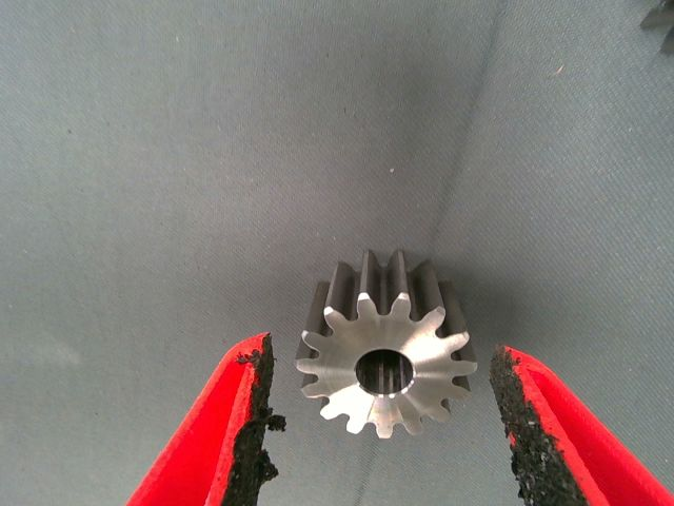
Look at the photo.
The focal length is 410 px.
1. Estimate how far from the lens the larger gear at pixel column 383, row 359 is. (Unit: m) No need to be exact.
0.11 m
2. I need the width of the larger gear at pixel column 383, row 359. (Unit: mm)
43 mm
